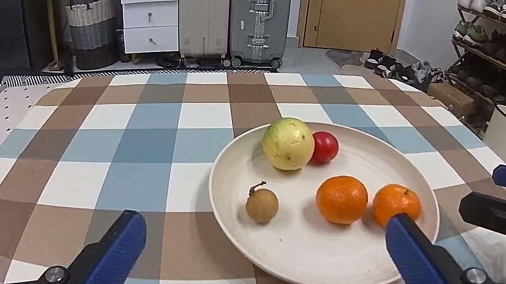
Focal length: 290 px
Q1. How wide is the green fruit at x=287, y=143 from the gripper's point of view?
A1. 2.2 inches.

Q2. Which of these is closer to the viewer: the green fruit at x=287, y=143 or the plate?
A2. The plate.

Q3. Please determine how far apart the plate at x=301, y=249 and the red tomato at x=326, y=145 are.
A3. 5.2 inches.

